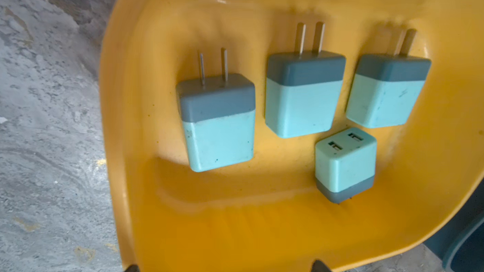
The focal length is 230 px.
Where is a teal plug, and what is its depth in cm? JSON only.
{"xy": [305, 75], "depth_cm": 13.1}
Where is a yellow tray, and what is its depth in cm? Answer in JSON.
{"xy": [223, 234], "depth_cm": 16.5}
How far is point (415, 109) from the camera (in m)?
0.194
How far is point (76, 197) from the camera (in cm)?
14.9
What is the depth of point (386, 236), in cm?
18.4
